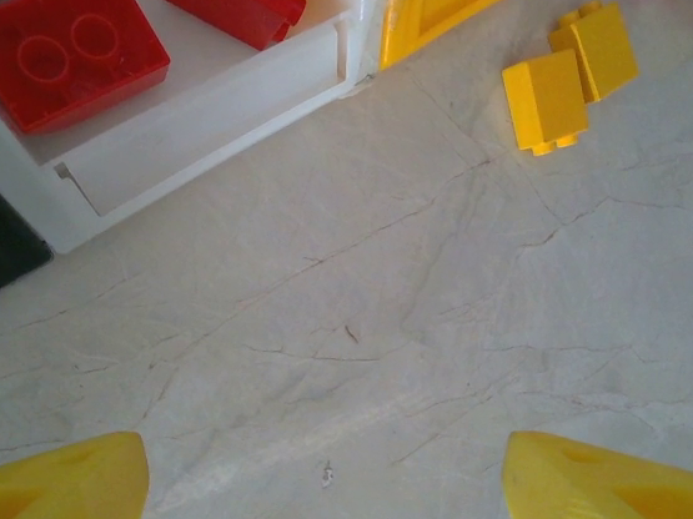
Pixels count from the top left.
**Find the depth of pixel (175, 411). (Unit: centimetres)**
It's 18 centimetres away.

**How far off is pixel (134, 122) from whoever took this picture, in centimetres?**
13 centimetres, roughly.

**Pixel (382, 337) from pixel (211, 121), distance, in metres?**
Somewhere around 0.12 metres.

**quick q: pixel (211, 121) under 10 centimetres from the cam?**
no

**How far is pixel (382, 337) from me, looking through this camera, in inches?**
8 inches from the camera.

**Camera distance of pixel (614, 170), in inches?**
About 11 inches from the camera.

